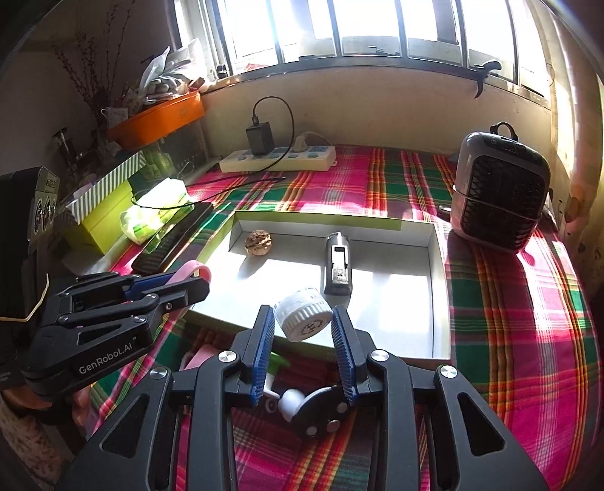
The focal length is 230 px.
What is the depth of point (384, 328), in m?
0.183
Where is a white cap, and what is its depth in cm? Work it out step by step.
Position in the image: (302, 314)
Edge pixels: (281, 327), (326, 301)
Size in pixels = sqrt((326 - 281)**2 + (327 - 301)**2) = 52 px
Physical size ~ 2.6 cm
Depth = focal length * physical size / size in pixels = 230 * 2.6 / 52 = 11.5 cm
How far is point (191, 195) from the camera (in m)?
0.436
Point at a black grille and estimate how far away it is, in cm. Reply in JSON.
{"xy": [498, 227], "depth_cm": 18.9}
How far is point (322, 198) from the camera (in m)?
0.341
